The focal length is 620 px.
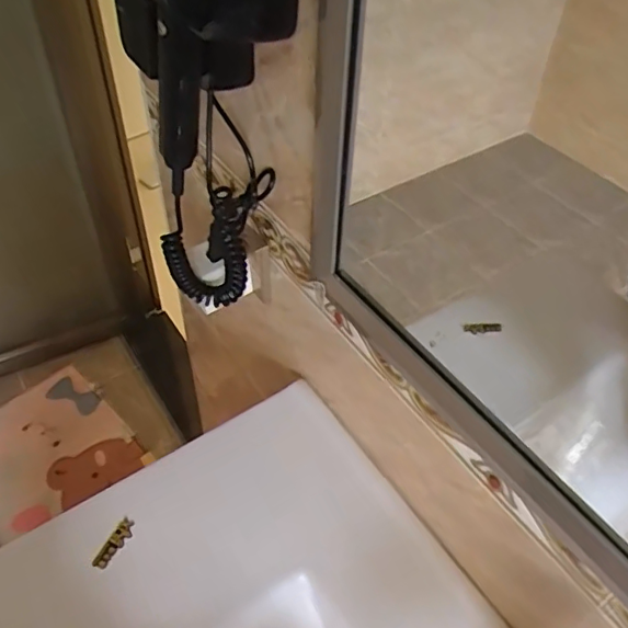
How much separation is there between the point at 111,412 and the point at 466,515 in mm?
1326

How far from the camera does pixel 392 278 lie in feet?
7.11

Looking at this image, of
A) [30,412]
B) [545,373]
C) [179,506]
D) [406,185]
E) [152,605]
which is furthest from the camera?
[406,185]

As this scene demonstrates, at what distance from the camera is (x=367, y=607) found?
0.58m

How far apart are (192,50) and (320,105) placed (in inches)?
5.02

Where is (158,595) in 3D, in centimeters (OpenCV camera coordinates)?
(-14.2, 25.4, 57.6)

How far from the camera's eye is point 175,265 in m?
0.62

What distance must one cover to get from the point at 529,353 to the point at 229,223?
1.338 feet

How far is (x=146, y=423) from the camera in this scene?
5.518 feet

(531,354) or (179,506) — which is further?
(531,354)

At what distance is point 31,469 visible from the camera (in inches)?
60.94

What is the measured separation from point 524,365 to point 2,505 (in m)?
1.32

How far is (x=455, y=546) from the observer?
58.0 centimetres

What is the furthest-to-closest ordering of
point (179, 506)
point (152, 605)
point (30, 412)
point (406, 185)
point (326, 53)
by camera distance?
point (406, 185) → point (30, 412) → point (179, 506) → point (152, 605) → point (326, 53)

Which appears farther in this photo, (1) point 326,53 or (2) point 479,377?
(2) point 479,377

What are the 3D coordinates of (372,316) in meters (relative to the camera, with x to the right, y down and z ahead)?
(0.052, 0.001, 0.555)

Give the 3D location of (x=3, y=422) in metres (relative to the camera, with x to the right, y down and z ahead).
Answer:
(-0.820, 0.285, 1.632)

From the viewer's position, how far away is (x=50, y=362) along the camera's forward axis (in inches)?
68.33

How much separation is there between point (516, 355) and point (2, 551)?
1.951 ft

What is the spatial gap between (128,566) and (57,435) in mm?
1157

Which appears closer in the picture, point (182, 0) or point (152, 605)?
point (182, 0)

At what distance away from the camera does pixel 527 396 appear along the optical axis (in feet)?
2.44

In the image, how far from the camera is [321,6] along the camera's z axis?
392 mm
